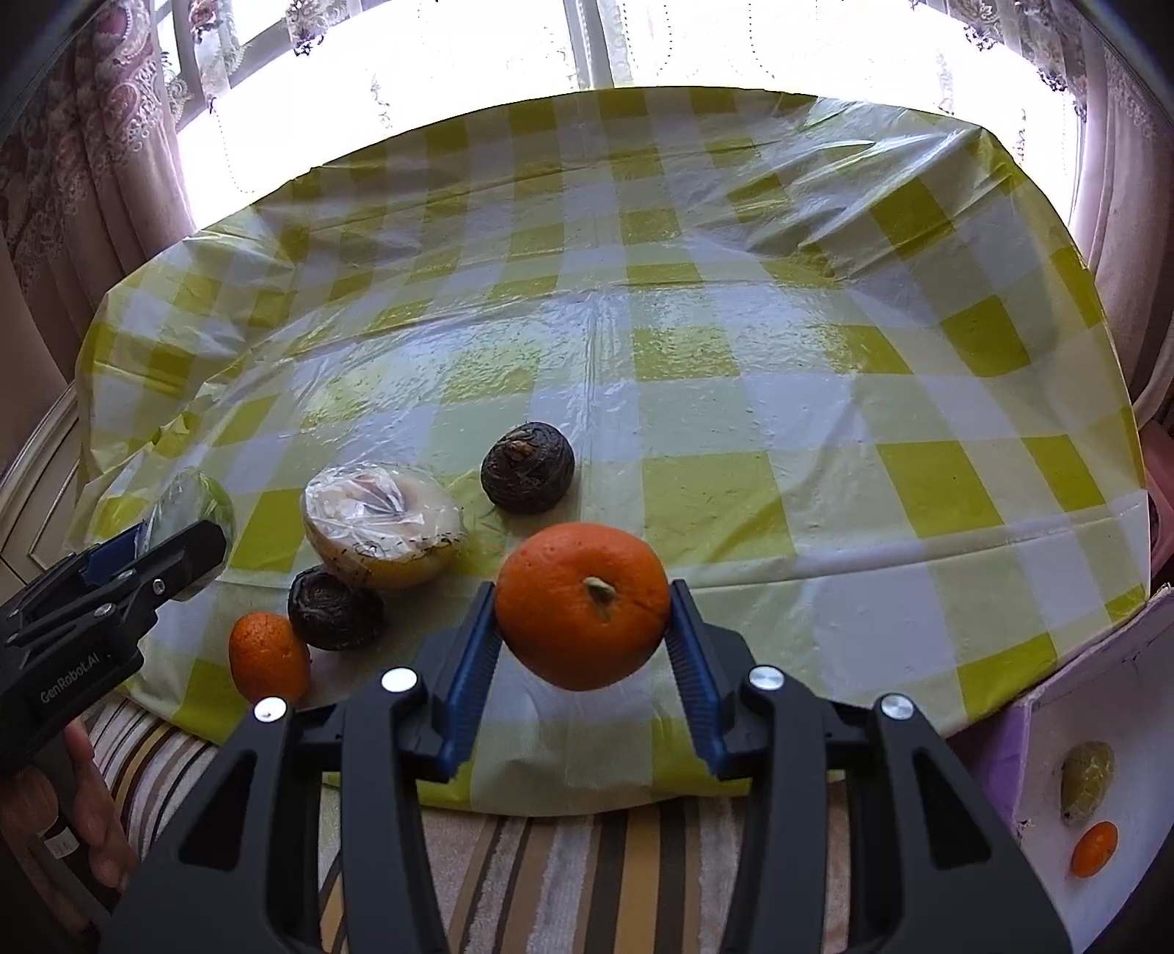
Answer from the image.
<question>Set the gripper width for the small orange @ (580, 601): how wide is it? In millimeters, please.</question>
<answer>41 mm</answer>
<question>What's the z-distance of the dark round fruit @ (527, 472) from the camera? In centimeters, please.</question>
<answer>17.7 cm</answer>
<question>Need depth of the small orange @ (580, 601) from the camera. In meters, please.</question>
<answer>0.096 m</answer>
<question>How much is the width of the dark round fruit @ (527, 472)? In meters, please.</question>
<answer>0.039 m</answer>
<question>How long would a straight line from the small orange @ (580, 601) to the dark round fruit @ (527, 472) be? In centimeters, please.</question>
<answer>8.8 cm</answer>
